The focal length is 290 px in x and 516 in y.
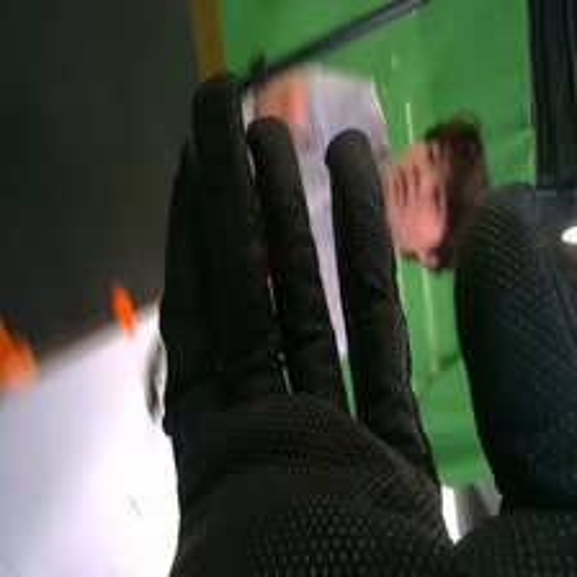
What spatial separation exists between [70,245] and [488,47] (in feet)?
4.693

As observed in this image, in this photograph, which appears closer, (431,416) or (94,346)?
(94,346)

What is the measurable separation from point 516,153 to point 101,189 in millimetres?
1490

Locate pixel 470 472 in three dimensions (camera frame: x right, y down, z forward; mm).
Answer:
(765, 449, 1236)

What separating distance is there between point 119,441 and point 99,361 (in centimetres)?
3.3

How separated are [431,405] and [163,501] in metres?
1.287

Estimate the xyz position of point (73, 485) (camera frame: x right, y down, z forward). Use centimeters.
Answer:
(-12.1, 6.2, 16.0)

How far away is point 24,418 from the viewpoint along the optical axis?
0.142m

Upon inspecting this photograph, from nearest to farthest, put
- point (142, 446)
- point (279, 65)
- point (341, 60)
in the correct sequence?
point (142, 446)
point (279, 65)
point (341, 60)

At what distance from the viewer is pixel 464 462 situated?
1.239 meters

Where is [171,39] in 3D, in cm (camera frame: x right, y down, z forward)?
(-13.1, -15.2, 31.6)

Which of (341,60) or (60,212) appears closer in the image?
(60,212)

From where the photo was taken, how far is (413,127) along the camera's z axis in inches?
47.21

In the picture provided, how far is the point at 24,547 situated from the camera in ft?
0.448

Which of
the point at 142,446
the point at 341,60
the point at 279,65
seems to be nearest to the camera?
the point at 142,446

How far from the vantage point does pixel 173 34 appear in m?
0.321

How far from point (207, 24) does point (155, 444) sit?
339mm

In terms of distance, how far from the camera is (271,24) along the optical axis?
112.3 centimetres

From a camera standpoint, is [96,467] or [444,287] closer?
[96,467]

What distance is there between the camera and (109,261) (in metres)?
0.201

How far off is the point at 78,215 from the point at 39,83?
1.78 inches

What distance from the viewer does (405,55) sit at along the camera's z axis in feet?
3.739

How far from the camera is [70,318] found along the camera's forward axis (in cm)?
17.0
